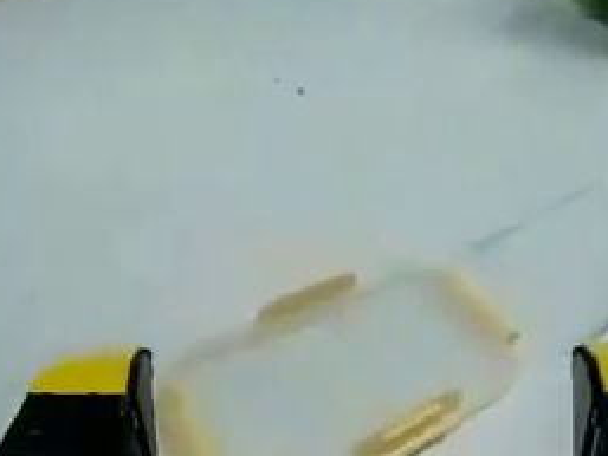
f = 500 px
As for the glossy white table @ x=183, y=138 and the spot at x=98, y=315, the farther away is the glossy white table @ x=183, y=138.
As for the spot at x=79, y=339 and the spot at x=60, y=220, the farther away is the spot at x=60, y=220.
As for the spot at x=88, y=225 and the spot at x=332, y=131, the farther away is the spot at x=332, y=131.
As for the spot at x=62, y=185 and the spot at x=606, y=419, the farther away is the spot at x=62, y=185.
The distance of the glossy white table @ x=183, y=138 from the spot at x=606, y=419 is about 0.413 m.
